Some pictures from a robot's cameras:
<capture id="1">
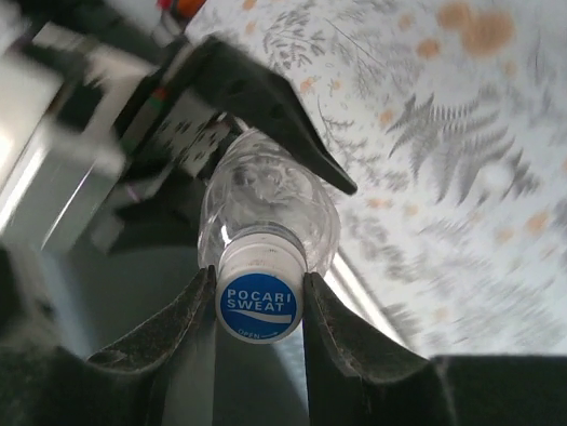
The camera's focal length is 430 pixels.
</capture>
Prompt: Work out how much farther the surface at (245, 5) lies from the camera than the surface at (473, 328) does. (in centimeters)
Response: 20.7 cm

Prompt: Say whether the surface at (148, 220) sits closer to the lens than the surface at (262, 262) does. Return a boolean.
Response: false

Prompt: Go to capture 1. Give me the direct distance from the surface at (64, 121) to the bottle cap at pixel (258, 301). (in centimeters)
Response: 7.3 cm

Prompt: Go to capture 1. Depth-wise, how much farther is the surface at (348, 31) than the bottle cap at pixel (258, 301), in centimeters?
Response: 40.4 cm

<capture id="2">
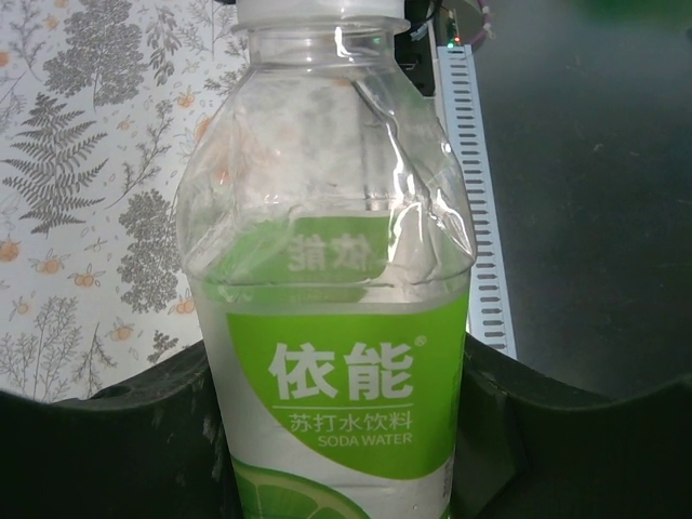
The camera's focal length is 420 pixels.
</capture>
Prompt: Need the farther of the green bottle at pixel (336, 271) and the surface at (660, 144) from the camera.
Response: the surface at (660, 144)

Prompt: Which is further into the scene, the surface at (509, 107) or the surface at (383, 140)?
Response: the surface at (509, 107)

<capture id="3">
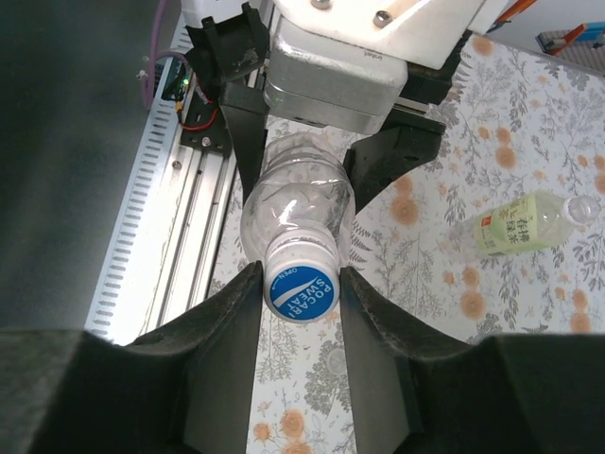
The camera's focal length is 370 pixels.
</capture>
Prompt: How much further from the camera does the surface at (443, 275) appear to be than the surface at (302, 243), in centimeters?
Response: 40.9 cm

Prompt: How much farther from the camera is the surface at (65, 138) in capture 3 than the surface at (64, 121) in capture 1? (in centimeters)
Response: 36.5 cm

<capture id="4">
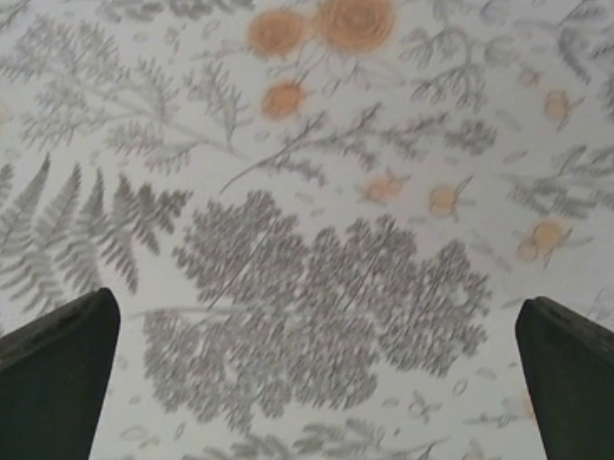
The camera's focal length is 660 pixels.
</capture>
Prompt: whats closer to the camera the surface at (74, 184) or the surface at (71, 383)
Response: the surface at (71, 383)

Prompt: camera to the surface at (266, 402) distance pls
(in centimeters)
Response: 28.5 cm

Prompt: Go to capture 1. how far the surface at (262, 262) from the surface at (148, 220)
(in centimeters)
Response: 8.5 cm

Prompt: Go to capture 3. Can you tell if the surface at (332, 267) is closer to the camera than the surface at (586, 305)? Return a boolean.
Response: true

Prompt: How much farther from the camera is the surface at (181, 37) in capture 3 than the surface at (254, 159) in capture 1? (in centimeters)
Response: 35.0 cm

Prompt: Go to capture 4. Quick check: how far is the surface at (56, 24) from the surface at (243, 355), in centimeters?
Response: 21.3 cm

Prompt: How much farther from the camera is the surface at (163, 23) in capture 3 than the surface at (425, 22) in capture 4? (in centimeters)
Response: 22.7 cm

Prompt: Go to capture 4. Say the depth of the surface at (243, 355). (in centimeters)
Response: 29.3 cm

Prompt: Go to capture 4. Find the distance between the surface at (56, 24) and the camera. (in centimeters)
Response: 36.2 cm

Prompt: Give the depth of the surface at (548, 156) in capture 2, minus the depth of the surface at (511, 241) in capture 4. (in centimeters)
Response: 16.0 cm

